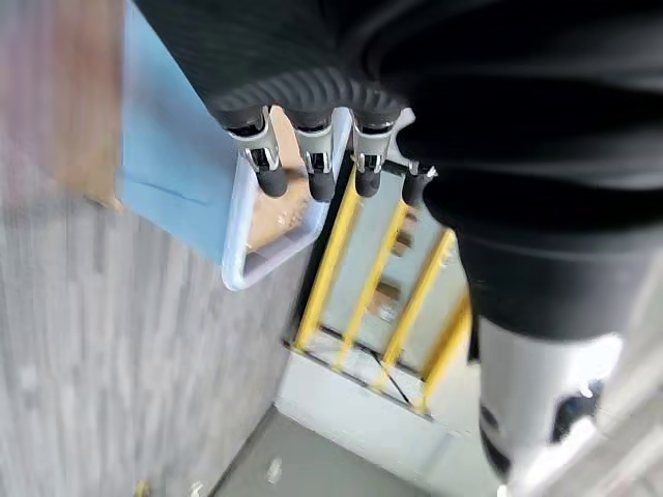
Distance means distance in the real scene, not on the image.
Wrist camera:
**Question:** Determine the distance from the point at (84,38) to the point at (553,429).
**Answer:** I get 26.7 inches.

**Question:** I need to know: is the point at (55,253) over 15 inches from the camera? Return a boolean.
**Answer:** True

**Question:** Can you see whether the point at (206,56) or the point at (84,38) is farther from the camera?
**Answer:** The point at (84,38) is farther.

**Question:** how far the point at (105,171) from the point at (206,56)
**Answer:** 22.9 inches or so.

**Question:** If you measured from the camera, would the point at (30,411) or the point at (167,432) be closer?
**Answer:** The nearer one is the point at (30,411).

